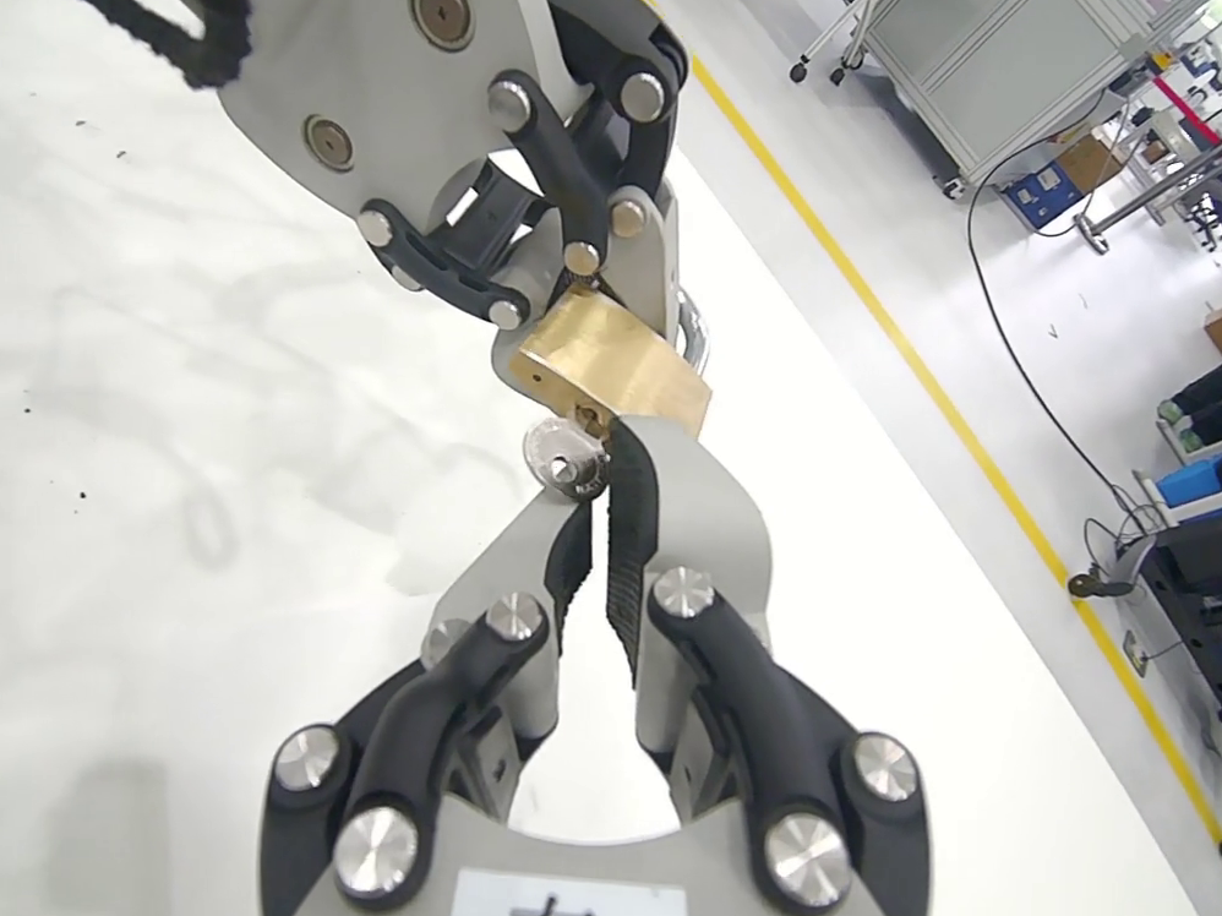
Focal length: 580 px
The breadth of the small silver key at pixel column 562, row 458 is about 1.8 centimeters.
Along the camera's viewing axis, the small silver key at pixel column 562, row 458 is 11.3 centimeters out.
